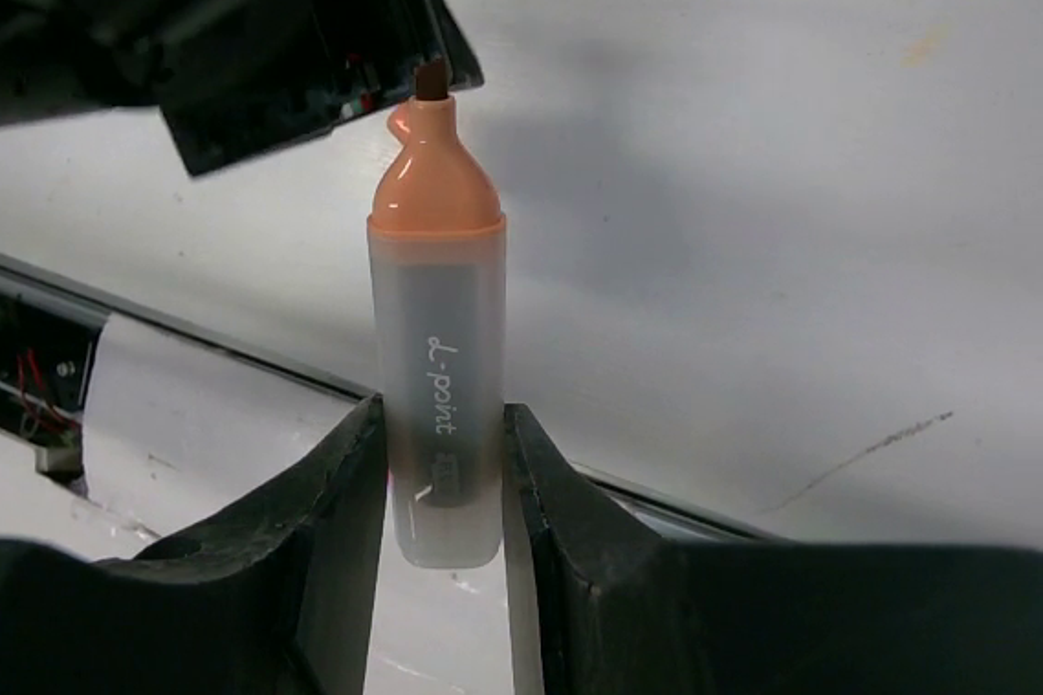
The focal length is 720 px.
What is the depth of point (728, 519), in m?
0.380
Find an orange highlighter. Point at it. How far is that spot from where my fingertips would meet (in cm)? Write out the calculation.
Where the fingertips would meet: pixel (444, 419), depth ≈ 14.9 cm
Orange highlighter: pixel (439, 222), depth ≈ 11.7 cm
Forward = object depth - fingertip depth = 11.7 - 14.9 = -3.2 cm
Right of the fingertips ≈ 0.0 cm
Down from the fingertips ≈ -3.6 cm
Total distance = sqrt(forward^2 + right^2 + down^2) = sqrt((-3.2)^2 + 0.0^2 + (-3.6)^2) = 4.8 cm
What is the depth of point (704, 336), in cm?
38.2
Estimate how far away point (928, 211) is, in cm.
34.1
